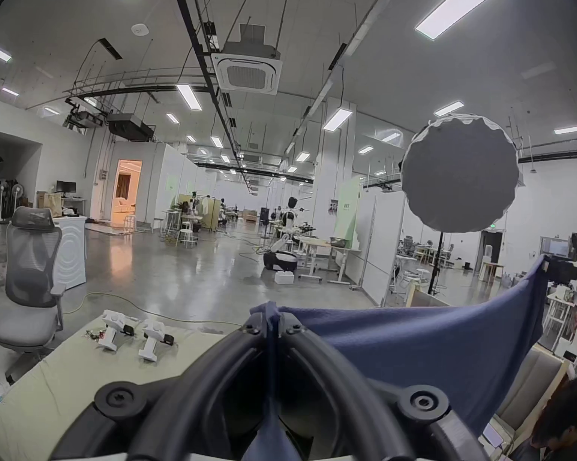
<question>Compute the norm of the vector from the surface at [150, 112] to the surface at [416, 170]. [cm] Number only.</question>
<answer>784.2</answer>
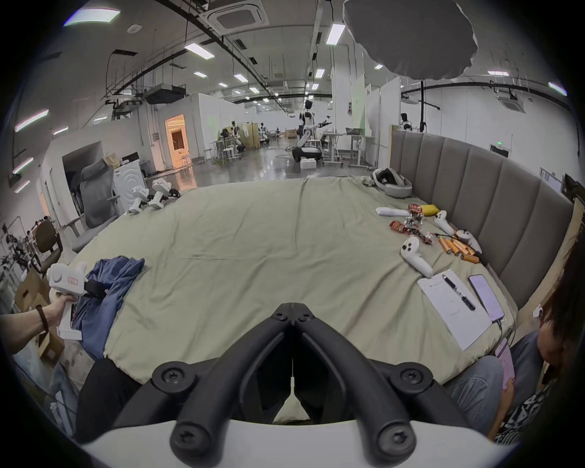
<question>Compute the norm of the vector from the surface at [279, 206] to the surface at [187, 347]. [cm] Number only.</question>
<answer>59.9</answer>
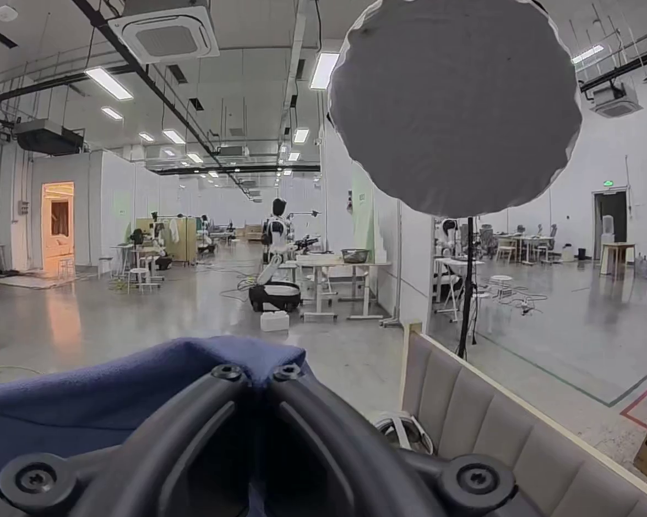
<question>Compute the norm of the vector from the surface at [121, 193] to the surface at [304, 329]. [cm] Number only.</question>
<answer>581.4</answer>
